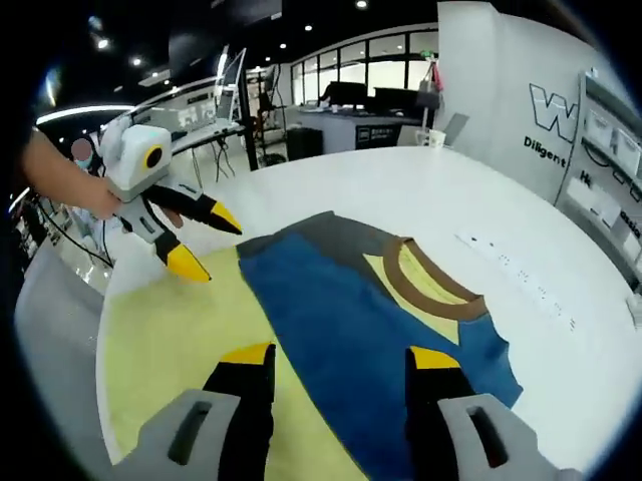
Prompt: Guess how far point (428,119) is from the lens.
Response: I'd estimate 1952 millimetres.

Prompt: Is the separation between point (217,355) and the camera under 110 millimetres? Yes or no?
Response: no

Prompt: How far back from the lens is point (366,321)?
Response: Around 184 millimetres.

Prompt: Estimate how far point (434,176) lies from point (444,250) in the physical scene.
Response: It's about 304 millimetres.

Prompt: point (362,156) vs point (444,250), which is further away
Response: Point (362,156), I'd say.

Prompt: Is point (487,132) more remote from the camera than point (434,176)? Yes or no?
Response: yes

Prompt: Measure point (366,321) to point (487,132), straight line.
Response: I'd say 2453 millimetres.

